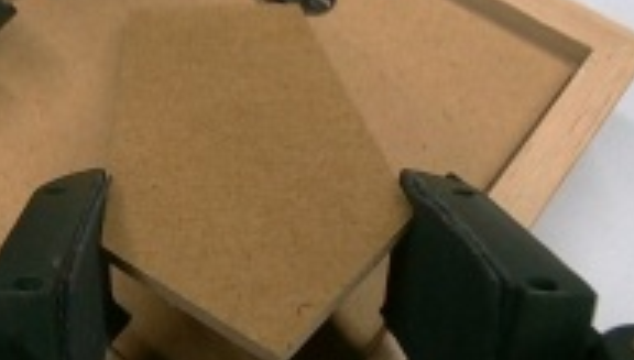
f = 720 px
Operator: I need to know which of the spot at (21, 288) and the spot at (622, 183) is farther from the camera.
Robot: That would be the spot at (622, 183).
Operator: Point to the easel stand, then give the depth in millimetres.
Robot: (242, 176), 93 mm
